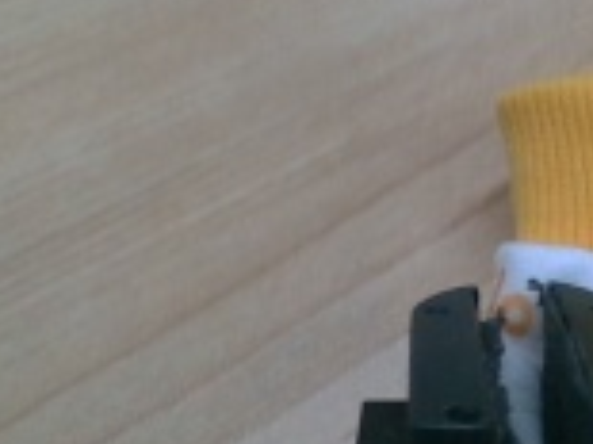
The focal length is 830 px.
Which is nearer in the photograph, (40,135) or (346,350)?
(346,350)

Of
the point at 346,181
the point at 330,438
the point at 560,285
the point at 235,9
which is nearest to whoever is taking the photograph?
the point at 560,285

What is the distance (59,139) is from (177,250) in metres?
0.032

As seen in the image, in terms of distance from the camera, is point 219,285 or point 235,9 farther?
point 235,9

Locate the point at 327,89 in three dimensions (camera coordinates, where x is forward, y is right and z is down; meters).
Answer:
(0.147, 0.006, -0.022)

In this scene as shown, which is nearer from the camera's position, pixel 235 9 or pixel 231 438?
pixel 231 438

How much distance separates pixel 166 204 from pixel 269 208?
0.017 metres

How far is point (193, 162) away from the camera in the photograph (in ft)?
0.472

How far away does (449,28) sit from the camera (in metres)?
0.149

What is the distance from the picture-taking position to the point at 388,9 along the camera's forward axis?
154 millimetres

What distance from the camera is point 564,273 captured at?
0.301ft

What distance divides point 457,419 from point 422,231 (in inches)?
2.29

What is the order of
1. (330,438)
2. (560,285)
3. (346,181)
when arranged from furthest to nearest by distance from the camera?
1. (346,181)
2. (330,438)
3. (560,285)

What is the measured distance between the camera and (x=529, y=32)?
0.146m

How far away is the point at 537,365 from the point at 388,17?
0.083 meters

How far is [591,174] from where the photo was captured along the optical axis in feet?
0.301

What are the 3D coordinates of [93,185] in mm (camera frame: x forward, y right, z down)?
(145, -33, -6)

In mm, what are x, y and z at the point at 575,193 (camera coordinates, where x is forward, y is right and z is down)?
(93, 32, -3)

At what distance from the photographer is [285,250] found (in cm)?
13.3

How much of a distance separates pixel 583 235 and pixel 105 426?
0.073m

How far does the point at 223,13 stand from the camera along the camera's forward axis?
0.159 meters

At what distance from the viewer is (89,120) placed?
0.499 ft

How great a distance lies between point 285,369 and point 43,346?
0.037m
